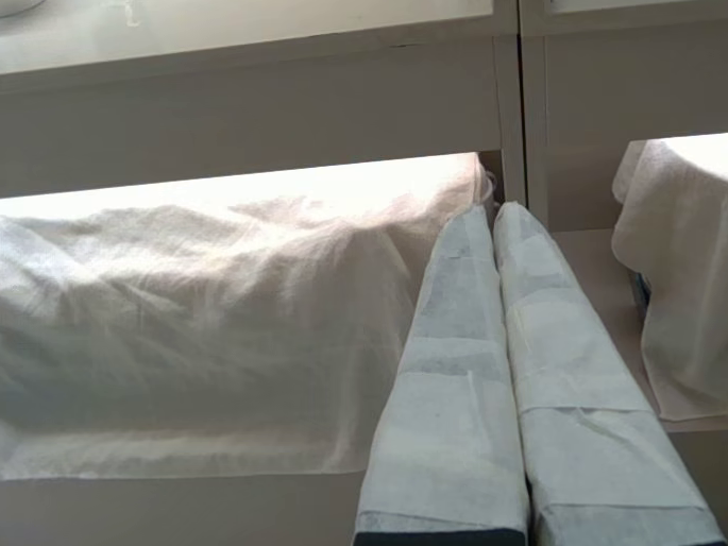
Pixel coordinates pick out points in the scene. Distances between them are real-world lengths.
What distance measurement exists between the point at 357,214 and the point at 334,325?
126 millimetres

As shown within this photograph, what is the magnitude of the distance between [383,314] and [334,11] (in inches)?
14.29

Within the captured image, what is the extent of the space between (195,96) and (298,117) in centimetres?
7.0

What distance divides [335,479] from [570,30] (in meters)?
0.602

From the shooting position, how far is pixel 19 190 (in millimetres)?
569

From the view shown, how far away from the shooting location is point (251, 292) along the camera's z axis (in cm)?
78.0

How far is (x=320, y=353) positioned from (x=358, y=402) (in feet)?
0.230

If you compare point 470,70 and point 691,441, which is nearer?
point 470,70

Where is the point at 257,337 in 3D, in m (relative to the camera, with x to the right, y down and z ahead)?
(-0.116, 0.072, 0.795)

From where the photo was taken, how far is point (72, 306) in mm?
839

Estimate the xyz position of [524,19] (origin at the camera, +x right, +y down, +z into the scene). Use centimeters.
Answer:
(10.0, -15.7, 41.6)

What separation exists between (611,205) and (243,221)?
49.8 centimetres

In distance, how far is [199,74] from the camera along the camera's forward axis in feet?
1.550

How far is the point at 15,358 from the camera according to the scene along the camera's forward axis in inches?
34.70

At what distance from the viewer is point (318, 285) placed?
75.9cm

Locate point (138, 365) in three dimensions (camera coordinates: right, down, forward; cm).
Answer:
(-26.2, 10.9, 84.6)

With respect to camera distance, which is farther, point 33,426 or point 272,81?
point 33,426

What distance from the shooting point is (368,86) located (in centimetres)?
46.8

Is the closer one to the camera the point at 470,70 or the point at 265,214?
the point at 470,70

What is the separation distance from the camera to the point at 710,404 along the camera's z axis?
28.92 inches

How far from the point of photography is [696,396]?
0.741 metres

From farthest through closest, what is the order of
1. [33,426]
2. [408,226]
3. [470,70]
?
[33,426]
[408,226]
[470,70]

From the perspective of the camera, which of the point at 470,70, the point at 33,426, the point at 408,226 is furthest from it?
the point at 33,426
